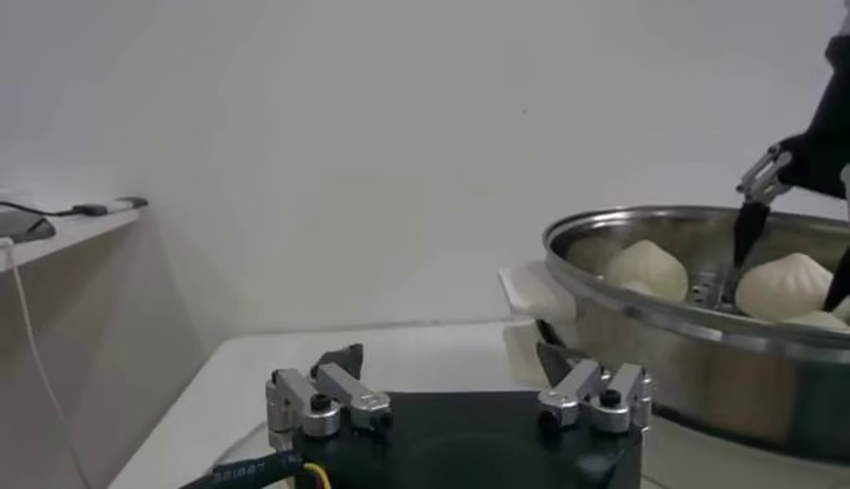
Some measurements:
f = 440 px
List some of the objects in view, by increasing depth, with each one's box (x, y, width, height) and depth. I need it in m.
- stainless steel steamer pot: [543, 206, 307, 258]; 0.233 m
- white steamed bun: [736, 254, 97, 68]; 0.363 m
- white steamed bun: [604, 241, 84, 61]; 0.408 m

